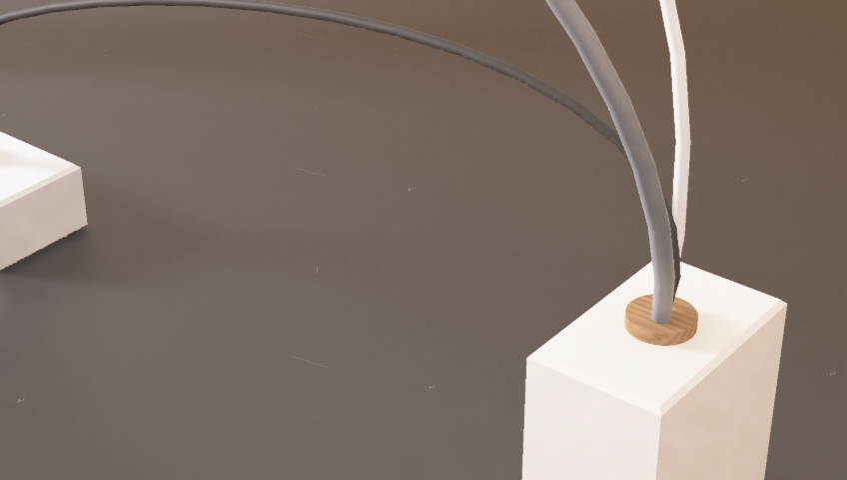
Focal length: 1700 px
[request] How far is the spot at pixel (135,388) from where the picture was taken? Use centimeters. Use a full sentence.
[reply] The spot at pixel (135,388) lies at roughly 72.5 centimetres from the camera.
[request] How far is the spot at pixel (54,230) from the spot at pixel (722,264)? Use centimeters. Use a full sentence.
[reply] Measured in 3D, the distance from the spot at pixel (54,230) to the spot at pixel (722,264) is 32.2 centimetres.
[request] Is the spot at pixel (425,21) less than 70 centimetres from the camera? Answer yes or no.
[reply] No.
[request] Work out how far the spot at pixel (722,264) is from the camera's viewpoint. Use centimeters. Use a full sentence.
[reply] The depth at the spot at pixel (722,264) is 81.2 centimetres.
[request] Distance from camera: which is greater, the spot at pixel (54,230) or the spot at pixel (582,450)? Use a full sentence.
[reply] When the spot at pixel (54,230) and the spot at pixel (582,450) are compared by camera distance, the farther is the spot at pixel (54,230).
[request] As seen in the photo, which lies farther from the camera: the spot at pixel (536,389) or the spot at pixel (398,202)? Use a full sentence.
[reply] In this photo, of the spot at pixel (536,389) and the spot at pixel (398,202), the more distant one is the spot at pixel (398,202).
